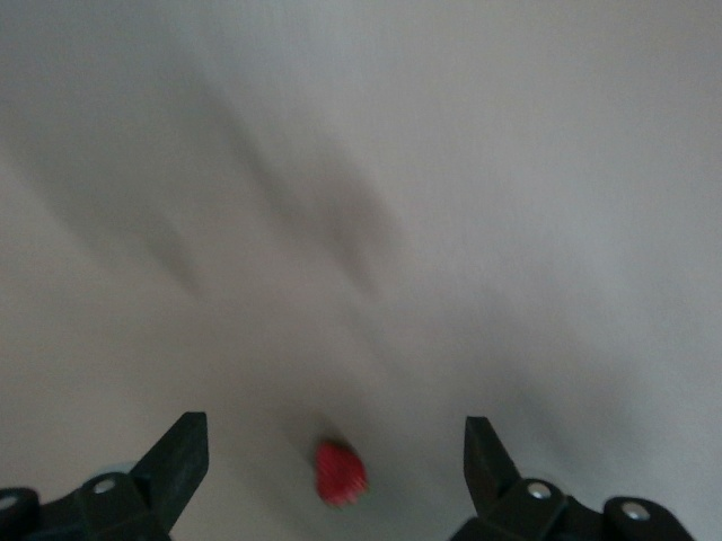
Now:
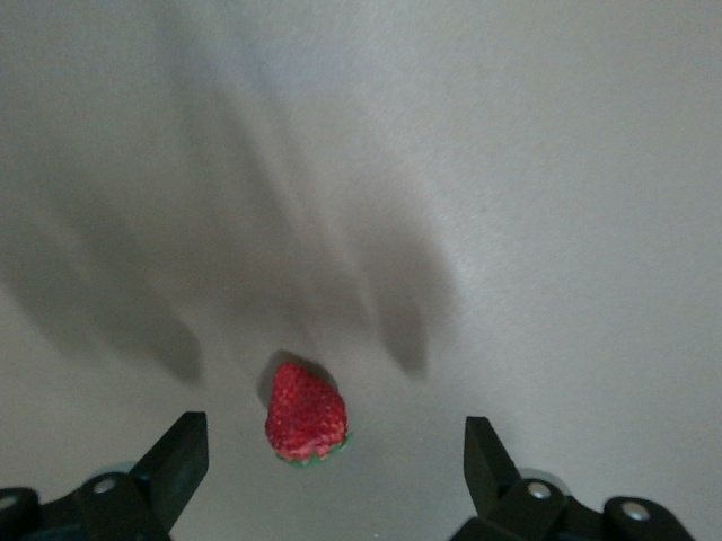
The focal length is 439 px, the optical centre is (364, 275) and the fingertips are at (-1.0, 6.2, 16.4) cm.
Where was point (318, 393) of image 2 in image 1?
[346, 464]
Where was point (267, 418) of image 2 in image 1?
[316, 481]
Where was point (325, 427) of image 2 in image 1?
[353, 484]
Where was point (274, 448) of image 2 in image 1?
[322, 500]
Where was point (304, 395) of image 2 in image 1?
[337, 465]
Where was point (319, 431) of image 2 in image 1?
[350, 487]
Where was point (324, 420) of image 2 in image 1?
[352, 480]
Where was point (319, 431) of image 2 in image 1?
[350, 487]
